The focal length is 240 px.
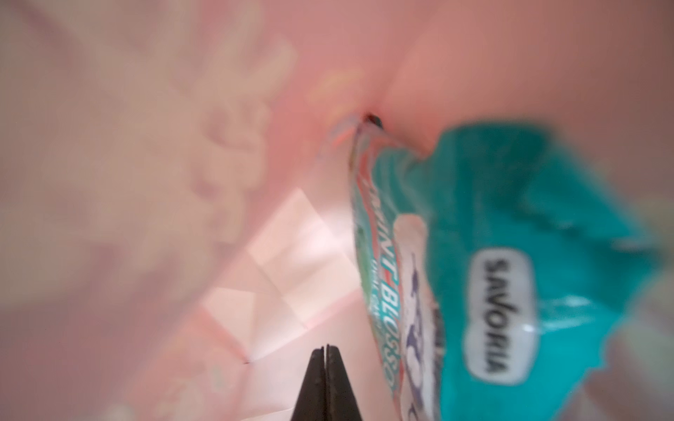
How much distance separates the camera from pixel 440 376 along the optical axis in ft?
0.217

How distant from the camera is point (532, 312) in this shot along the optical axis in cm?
5.7

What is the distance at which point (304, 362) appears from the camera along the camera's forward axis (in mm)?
203

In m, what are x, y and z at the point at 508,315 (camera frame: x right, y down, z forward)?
(0.045, 0.021, 0.058)

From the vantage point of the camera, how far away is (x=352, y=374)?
0.179 metres

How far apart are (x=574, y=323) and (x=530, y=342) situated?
0.40 inches

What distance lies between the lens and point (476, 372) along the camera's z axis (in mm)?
61

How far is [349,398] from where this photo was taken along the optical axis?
67mm

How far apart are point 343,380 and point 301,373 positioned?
145mm

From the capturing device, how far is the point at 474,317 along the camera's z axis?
0.199 feet

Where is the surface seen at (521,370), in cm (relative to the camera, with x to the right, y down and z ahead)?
(4.8, 3.4, 5.8)

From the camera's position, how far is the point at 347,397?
6.8 centimetres

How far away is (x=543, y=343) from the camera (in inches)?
2.22

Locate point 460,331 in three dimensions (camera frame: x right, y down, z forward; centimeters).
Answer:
(3.5, 2.7, 6.3)
